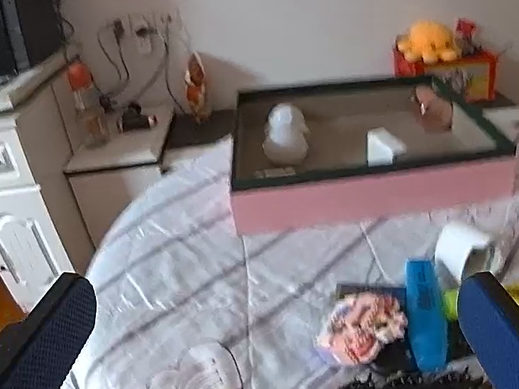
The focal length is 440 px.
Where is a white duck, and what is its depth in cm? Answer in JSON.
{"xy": [287, 132], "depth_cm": 48.7}
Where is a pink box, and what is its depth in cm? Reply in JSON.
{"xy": [373, 192], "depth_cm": 38.5}
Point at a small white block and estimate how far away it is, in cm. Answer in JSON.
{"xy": [385, 146], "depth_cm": 43.2}
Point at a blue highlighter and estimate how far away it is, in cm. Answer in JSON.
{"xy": [426, 315], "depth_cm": 25.2}
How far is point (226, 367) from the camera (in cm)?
26.3
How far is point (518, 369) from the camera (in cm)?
7.0
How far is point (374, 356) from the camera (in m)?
0.24
